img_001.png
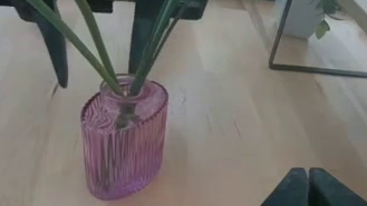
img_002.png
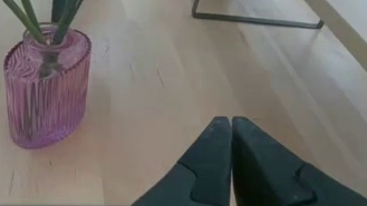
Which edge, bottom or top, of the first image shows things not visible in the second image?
Top.
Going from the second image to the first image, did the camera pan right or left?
Left.
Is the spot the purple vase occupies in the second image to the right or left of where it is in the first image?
Left.
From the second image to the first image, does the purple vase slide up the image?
No.
